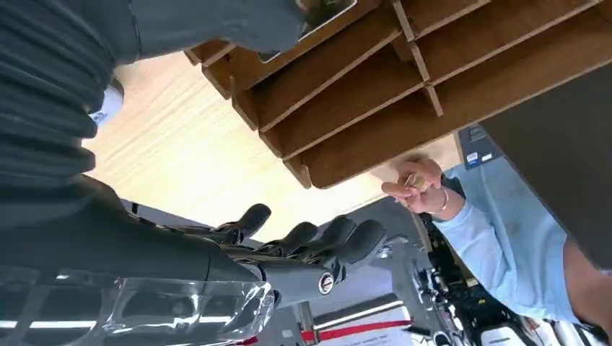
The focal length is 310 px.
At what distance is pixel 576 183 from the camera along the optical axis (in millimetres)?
207

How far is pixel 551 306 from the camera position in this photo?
70.1 cm

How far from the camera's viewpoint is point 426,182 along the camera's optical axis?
490 mm

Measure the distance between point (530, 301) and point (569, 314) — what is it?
7.0 centimetres

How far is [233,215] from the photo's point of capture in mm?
533

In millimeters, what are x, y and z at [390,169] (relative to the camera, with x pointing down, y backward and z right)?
(-9, -514, 137)

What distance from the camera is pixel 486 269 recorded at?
2.431 feet

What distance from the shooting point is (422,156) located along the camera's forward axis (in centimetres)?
50.4

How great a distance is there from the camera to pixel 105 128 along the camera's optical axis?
31.6 centimetres

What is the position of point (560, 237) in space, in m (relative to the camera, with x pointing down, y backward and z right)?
(0.143, -0.706, 0.580)

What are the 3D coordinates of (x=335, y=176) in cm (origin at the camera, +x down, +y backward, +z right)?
(0.1, -22.7, 2.1)

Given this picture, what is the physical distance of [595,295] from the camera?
25.09 inches

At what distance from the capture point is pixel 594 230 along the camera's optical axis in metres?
0.19
